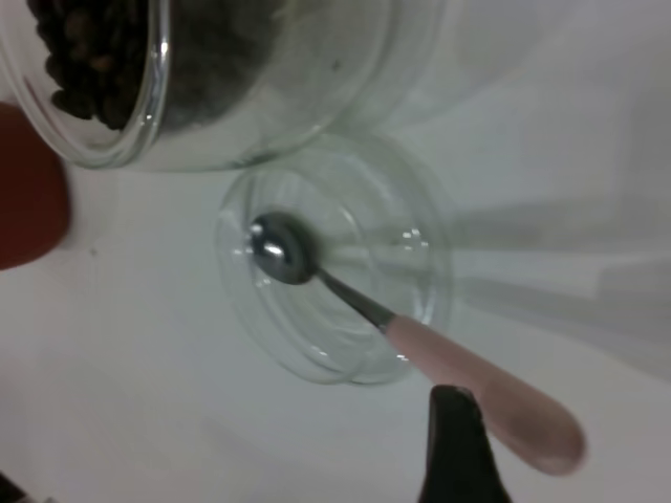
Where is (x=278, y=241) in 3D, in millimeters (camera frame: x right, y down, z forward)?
(-19, -6, 239)

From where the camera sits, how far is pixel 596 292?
166 mm

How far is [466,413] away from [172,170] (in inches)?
8.32

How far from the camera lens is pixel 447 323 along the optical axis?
20.3 cm

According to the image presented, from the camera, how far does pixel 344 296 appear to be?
8.83 inches

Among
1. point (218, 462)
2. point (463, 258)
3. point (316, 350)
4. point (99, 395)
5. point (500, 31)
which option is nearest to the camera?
point (500, 31)

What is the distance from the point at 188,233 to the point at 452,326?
0.466ft

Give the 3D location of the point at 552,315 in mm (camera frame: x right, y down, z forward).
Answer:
(61, 16, 177)

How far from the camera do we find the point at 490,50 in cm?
16.7

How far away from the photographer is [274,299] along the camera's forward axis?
0.263 m

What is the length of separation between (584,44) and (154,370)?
0.933ft

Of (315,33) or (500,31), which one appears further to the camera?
(315,33)

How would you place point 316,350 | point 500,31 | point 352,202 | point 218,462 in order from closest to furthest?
1. point 500,31
2. point 352,202
3. point 316,350
4. point 218,462

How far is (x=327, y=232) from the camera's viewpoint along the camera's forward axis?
0.751ft

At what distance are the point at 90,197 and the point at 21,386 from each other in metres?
0.275

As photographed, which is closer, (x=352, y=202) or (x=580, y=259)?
(x=580, y=259)

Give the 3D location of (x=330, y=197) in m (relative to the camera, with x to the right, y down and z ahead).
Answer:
(0.000, -0.021, 0.223)

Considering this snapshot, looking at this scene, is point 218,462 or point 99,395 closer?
point 218,462

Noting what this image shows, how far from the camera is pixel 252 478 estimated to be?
1.044 feet

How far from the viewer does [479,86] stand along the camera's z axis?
0.172 m

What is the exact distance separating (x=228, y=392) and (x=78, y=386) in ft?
0.625

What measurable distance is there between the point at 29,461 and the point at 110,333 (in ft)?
0.975

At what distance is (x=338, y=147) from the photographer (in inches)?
8.41
